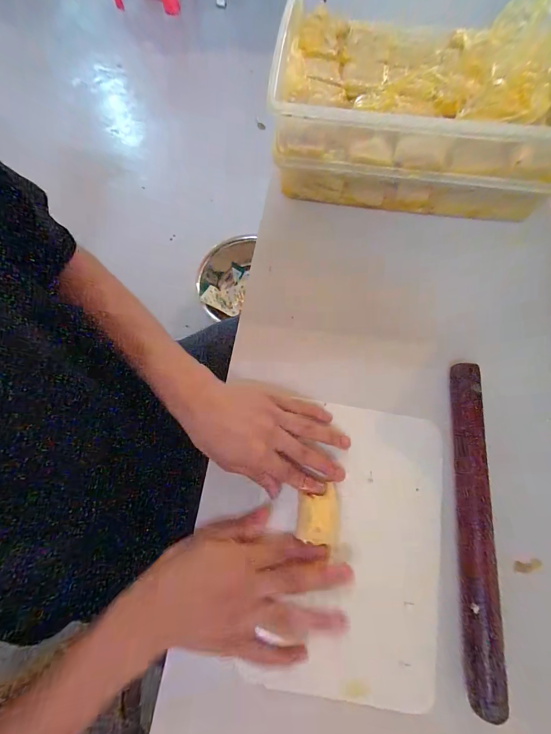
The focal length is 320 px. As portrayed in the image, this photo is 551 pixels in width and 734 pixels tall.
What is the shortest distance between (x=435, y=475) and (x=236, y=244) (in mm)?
1001

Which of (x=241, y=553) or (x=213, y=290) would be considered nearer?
(x=241, y=553)

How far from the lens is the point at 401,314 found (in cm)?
47.4

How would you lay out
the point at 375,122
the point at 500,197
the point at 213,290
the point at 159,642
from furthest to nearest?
the point at 213,290, the point at 500,197, the point at 375,122, the point at 159,642

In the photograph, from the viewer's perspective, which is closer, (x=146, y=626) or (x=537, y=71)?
(x=146, y=626)

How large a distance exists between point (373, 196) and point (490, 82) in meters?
0.160

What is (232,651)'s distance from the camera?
0.271 metres

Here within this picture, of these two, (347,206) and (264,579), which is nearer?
(264,579)

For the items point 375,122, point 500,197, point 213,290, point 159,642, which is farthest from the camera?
point 213,290

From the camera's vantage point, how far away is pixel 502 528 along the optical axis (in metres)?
0.494

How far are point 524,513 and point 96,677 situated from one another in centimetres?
58.3

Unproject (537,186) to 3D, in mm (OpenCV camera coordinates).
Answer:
(311, -215, 341)

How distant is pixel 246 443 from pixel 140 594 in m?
0.146

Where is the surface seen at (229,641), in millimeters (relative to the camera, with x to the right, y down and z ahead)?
(-35, 222, 272)

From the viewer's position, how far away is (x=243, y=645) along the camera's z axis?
0.892 feet

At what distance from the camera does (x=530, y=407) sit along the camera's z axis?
1.648ft

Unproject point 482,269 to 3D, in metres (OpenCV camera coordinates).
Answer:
(0.296, -0.139, 0.420)

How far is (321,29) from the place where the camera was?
0.407 metres

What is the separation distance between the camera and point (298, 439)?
322mm

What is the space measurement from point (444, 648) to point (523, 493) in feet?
1.137

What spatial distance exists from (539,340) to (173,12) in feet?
7.559

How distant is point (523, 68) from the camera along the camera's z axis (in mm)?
334

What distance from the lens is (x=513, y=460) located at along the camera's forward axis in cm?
51.2
